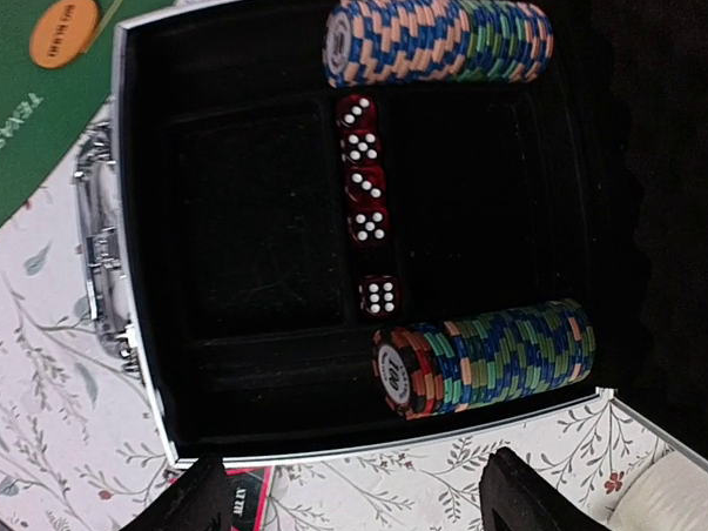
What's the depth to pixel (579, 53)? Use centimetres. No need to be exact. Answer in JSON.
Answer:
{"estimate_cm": 14}
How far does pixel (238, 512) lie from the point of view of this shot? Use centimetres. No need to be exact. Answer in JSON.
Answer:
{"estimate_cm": 18}
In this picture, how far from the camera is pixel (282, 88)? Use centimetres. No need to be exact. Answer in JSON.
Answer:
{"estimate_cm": 17}
